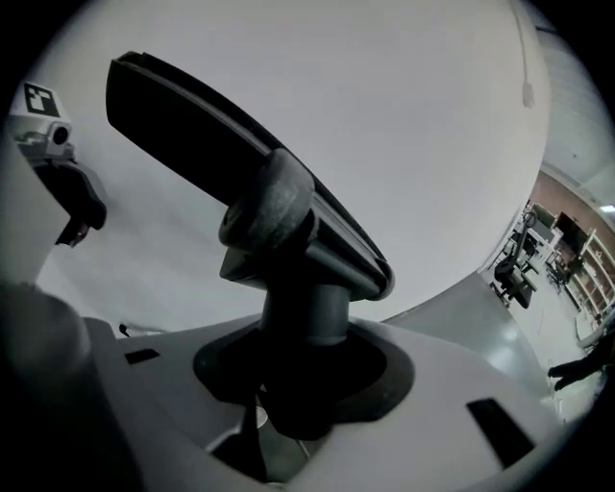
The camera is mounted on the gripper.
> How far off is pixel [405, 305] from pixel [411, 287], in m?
0.21m
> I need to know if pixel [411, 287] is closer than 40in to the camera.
Yes.
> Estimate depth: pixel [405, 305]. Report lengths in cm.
About 71cm from the camera.
